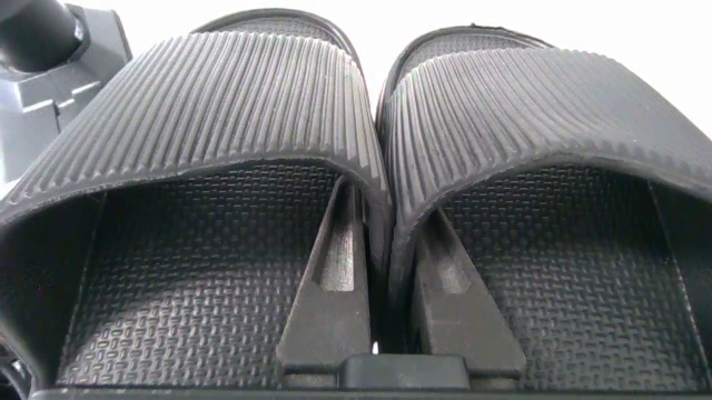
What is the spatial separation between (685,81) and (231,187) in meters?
0.438

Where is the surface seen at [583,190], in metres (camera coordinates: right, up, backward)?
(0.071, 0.003, -0.113)

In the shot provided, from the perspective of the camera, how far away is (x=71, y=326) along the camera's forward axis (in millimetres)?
91

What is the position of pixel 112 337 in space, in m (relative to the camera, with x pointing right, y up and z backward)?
(-0.061, -0.035, -0.090)

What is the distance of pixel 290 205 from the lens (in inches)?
4.32

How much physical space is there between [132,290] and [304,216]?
0.162 ft

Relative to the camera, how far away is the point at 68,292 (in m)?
0.090

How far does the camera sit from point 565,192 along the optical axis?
11.4cm

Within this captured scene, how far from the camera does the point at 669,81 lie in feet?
1.142

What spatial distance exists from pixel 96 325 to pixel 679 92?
469mm

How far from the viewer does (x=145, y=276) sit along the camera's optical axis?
9.7 centimetres

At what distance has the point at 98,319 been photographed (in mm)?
92

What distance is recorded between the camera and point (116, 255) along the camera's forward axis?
9.8cm

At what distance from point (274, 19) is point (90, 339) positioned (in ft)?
0.436
